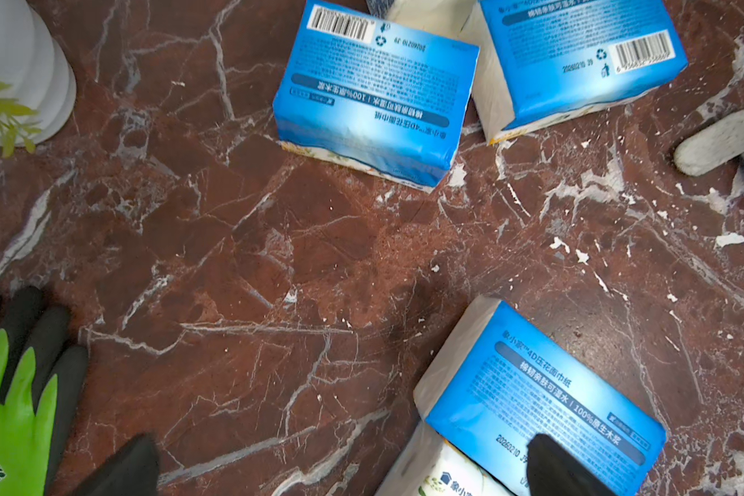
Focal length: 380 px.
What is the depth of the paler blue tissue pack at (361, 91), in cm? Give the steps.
Actual size ≈ 12.7 cm
Edges: (286, 69), (462, 121)
Apparent size = √((462 − 286)² + (121 − 69)²) = 184 px
Distance from the camera = focal length × actual size ÷ apparent size = 380 × 12.7 ÷ 184 = 26.2 cm
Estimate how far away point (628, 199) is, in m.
0.33
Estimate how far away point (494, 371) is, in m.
0.24
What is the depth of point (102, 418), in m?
0.30
